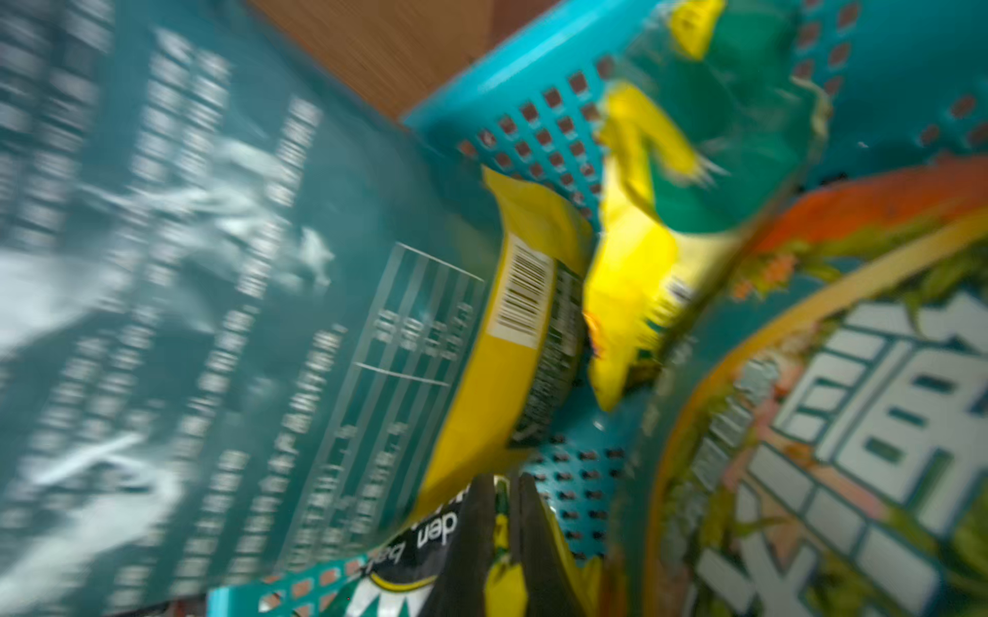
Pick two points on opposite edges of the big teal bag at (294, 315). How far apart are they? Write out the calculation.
Physical size ≈ 14.4 cm
Edges: (294, 50), (294, 568)
Apparent size = 568 - 50 = 518 px
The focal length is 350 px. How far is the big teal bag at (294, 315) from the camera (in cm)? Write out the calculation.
Depth = focal length · physical size / apparent size = 350 · 14.4 / 518 = 9.7 cm
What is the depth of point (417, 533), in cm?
15.3
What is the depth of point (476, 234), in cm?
12.8
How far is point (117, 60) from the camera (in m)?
0.073
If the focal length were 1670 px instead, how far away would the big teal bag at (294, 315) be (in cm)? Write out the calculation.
Depth = focal length · physical size / apparent size = 1670 · 14.4 / 518 = 46.4 cm
